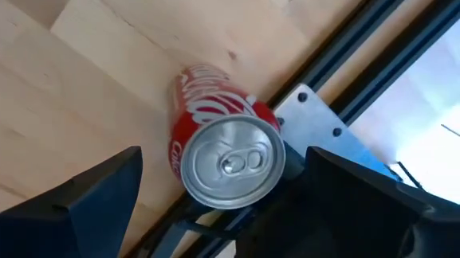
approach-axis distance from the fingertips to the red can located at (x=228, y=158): 1.8 cm
